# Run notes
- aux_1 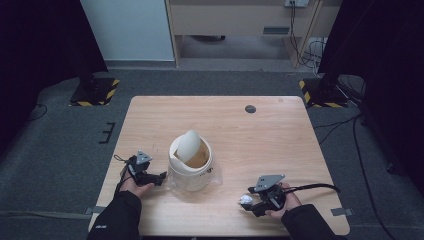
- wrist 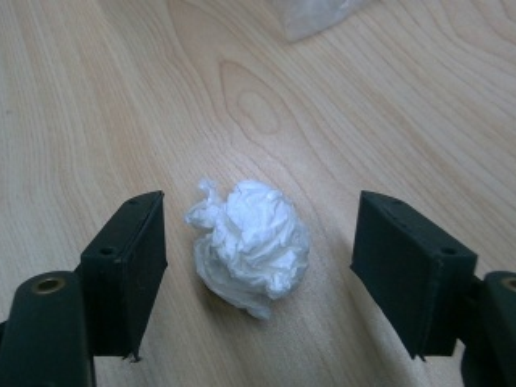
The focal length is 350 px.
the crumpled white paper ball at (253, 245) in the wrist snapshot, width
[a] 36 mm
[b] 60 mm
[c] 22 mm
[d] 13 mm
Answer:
a
